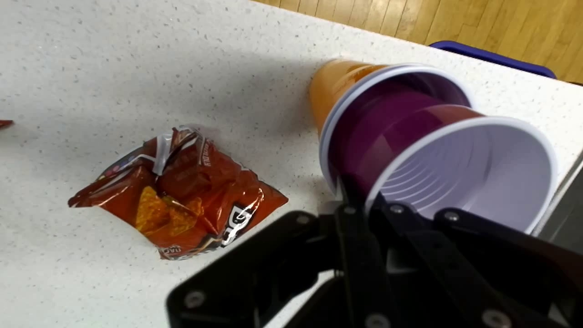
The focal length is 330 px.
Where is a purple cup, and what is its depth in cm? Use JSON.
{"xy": [455, 168], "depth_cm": 19.2}
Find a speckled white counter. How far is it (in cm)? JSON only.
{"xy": [113, 59], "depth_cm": 25.9}
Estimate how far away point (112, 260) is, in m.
0.339
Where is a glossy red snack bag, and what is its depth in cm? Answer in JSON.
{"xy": [182, 196], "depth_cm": 23.9}
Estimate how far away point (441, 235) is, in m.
0.103
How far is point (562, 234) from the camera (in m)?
0.423
